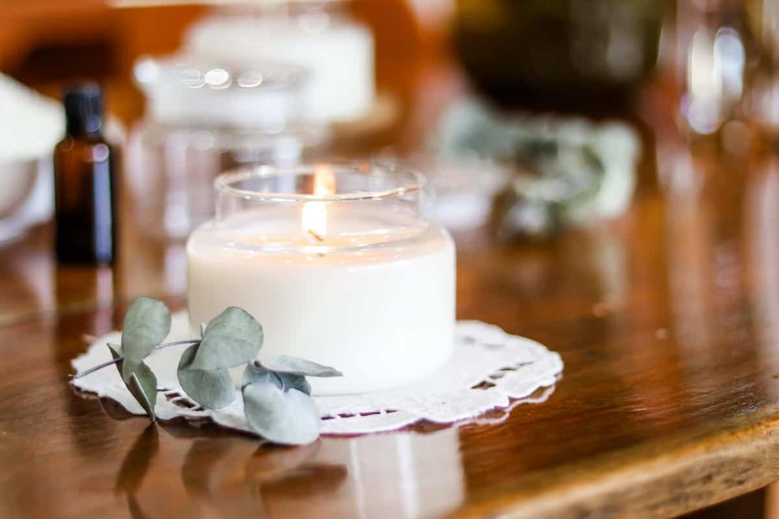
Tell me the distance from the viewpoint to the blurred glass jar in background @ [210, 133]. Roughly 36.7in from the viewpoint.
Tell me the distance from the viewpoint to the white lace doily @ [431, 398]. Roughly 23.6in from the viewpoint.
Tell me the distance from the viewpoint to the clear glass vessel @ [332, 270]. Roughly 23.1in from the viewpoint.
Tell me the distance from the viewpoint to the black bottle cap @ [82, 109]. Roughly 31.0in from the viewpoint.
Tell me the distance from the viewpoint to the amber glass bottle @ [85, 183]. Roughly 31.7in from the viewpoint.
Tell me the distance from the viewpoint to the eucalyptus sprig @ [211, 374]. Roughly 22.6in from the viewpoint.
